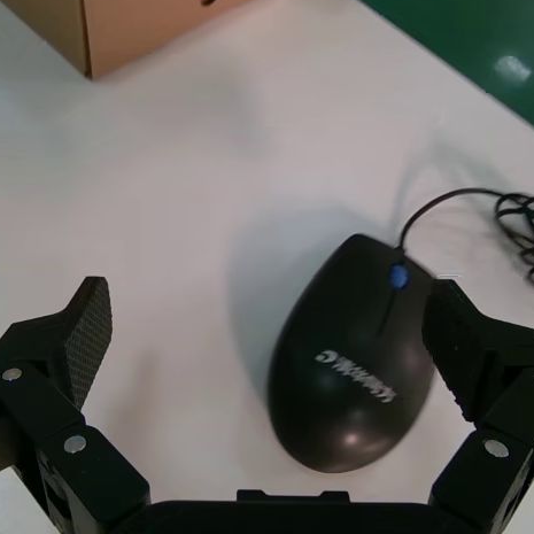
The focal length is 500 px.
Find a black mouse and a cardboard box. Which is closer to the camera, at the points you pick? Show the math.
Black mouse: pixel (350, 373), depth ~ 18.5 cm
Cardboard box: pixel (103, 22), depth ~ 26.0 cm
Depths: 18.5 < 26.0
Closer to the camera: black mouse
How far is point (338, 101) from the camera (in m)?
0.32
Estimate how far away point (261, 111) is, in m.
0.30
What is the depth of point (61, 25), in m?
0.26
